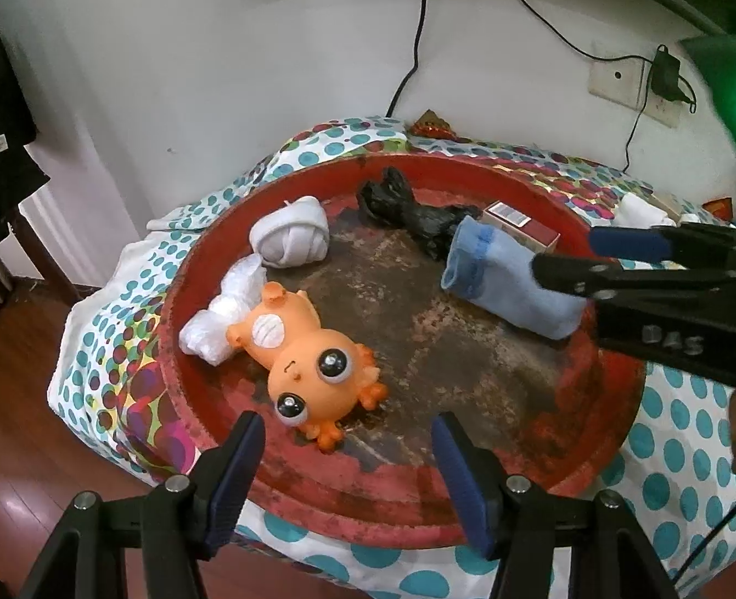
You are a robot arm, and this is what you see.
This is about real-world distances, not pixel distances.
- How far is pixel (123,94) to pixel (391,509)? Tell me briefly.
- Around 79.9 cm.
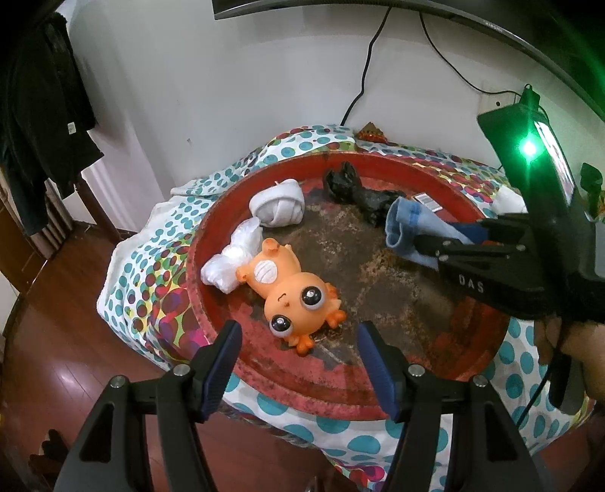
- How far is pixel (439,321) to pixel (266,186)? Tell me briefly.
- Around 26.1 cm.
